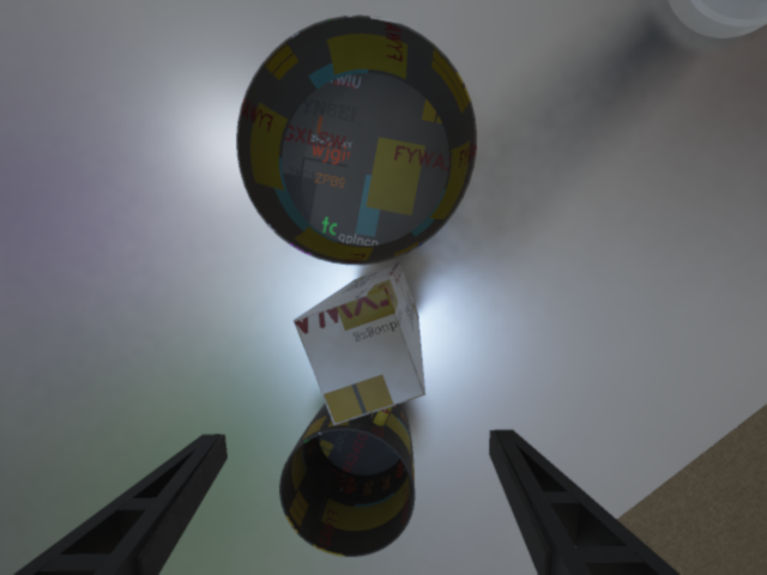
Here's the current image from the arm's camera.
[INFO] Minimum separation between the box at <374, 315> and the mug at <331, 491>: 1.9 centimetres
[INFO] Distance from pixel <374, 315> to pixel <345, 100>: 22.2 centimetres
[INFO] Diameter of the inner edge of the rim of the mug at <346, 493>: 8.3 centimetres
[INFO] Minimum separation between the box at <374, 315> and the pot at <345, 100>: 0.6 centimetres
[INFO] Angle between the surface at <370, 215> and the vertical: 90 degrees
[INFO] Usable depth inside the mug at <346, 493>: 8.7 centimetres
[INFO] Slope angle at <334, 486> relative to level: 87 degrees
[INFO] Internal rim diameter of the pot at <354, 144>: 15.2 centimetres
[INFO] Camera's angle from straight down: 7 degrees
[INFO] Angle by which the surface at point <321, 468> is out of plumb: 4 degrees
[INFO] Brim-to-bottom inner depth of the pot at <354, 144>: 5.9 centimetres
